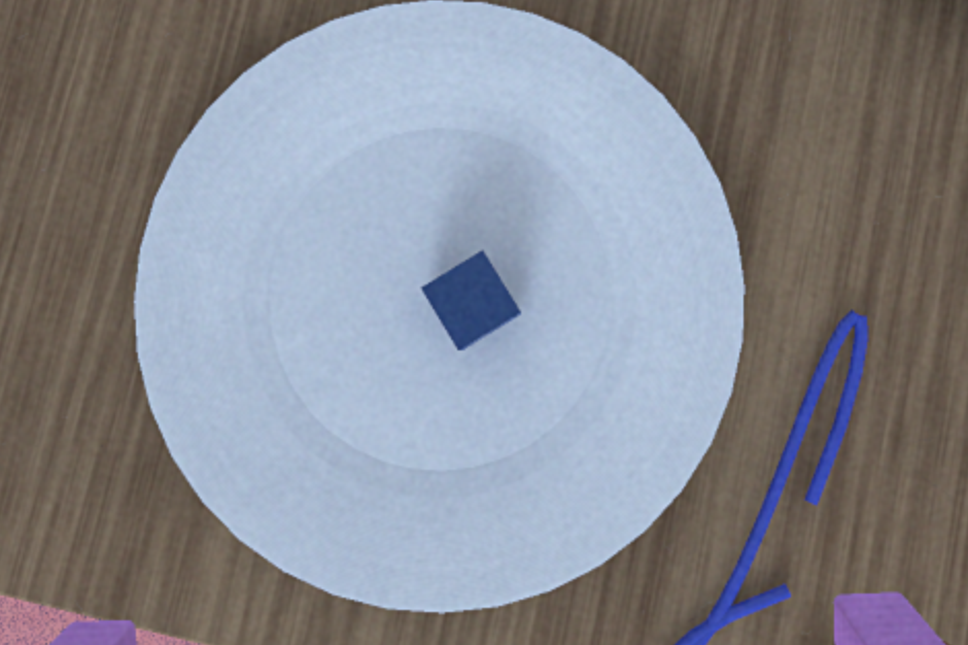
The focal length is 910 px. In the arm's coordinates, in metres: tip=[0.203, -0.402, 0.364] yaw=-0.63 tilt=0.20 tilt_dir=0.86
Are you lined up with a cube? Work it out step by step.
Cube: at (470, 301)
Going straight down, the gripper lands at: (510, 435)
Error right in the picture ≈ -0.013 m
Error up in the picture ≈ 0.059 m
Picture right, in the arm's axes = (cos(yaw), sin(yaw)) = (cos(-0.63), sin(-0.63)) = (0.808, -0.589)
Picture up, in the arm's axes = (-sin(yaw), cos(yaw)) = (0.589, 0.808)
Move = error right × picture right + error up × picture up = -0.013 × (0.808, -0.589) + 0.059 × (0.589, 0.808) = (0.024, 0.055) m
Goal = tip + move = (0.203, -0.402) + (0.024, 0.055) = (0.227, -0.347) m
Distance to move = √(0.024² + 0.055²) = 0.060 m
Lined up (within 0.02 m)? 0.060 ≥ 0.02, so no
